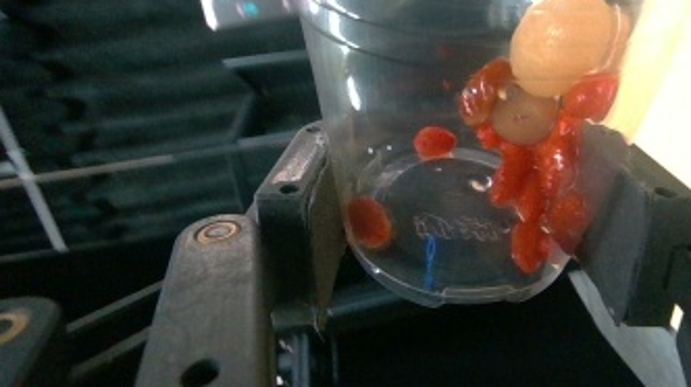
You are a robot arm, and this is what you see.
Query: In this image, is the pale round fruit @ column 562, row 38 narrower than 3 centimetres? (yes/no)
Result: yes
